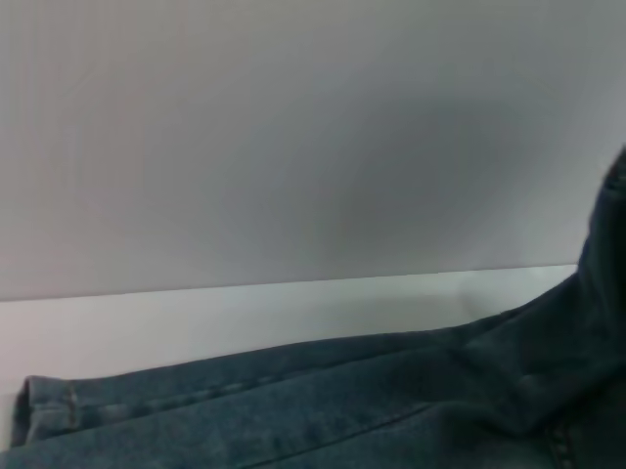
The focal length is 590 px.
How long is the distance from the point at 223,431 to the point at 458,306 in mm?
201

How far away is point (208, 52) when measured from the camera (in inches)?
10.75

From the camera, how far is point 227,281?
0.361m

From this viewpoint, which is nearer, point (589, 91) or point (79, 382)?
point (79, 382)

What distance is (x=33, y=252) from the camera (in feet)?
0.996

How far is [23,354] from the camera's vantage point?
0.286 meters

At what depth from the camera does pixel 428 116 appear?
338 mm

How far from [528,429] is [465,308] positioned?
111mm

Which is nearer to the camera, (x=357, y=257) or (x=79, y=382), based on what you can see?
(x=79, y=382)

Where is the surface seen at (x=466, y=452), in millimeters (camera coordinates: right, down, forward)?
(75, 101, 282)

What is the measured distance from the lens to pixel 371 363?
316 mm

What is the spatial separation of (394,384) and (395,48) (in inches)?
6.77

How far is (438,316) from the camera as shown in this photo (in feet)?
1.262

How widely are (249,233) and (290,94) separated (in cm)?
8.6

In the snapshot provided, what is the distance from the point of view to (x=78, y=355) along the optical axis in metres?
0.292

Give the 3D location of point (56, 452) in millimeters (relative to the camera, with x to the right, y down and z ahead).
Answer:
(-94, 82, 227)

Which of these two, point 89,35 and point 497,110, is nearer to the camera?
point 89,35

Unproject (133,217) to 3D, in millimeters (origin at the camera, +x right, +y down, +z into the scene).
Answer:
(-90, -10, 311)

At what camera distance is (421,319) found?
379mm

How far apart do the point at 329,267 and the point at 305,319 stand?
4.6cm

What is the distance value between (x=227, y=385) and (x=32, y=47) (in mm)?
171
